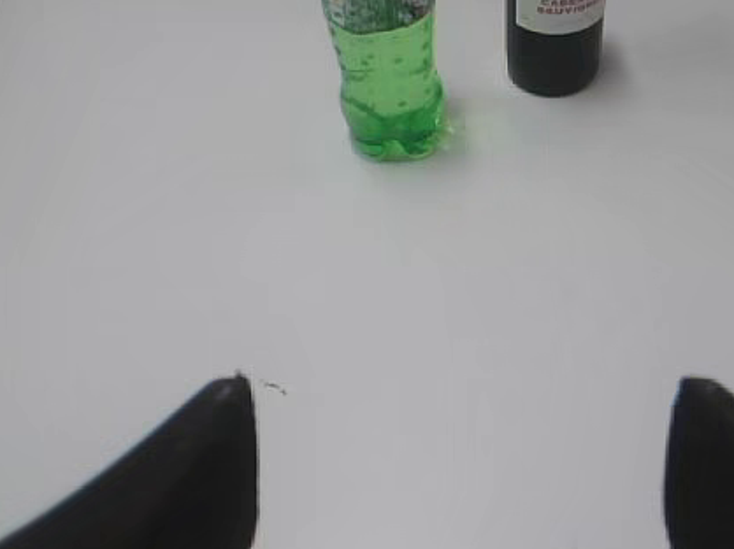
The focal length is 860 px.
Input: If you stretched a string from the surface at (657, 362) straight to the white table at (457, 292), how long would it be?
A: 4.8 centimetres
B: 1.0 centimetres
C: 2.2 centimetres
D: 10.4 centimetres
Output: D
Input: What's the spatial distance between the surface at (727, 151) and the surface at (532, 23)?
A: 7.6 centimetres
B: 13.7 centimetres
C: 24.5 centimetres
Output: B
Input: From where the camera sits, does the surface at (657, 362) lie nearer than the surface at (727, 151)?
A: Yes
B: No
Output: A
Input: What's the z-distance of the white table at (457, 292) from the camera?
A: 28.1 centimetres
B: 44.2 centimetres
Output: B
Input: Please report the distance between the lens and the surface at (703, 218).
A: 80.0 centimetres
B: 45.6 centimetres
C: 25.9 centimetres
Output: B
